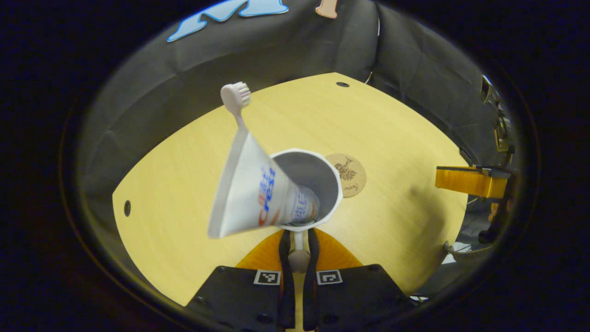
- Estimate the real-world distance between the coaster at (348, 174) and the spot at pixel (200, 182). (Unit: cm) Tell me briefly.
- Straight line: 31.4 centimeters.
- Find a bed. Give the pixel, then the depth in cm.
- No bed in view, so I can't say.
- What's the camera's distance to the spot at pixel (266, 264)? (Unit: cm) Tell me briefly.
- I'd say 7.7 centimeters.
